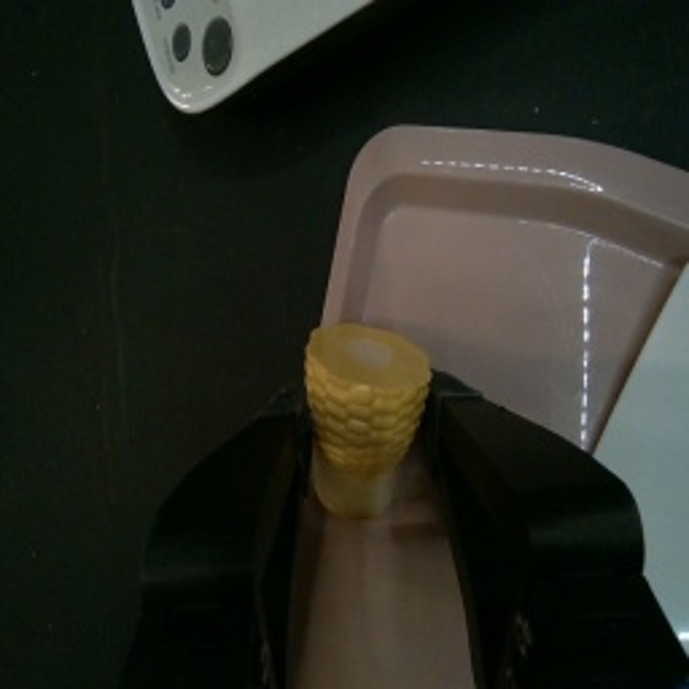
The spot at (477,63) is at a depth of 4.6 in.
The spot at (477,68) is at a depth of 4.6 in.
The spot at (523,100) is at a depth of 4.5 in.
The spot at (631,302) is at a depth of 4.1 in.
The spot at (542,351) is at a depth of 4.3 in.
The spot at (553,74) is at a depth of 4.4 in.
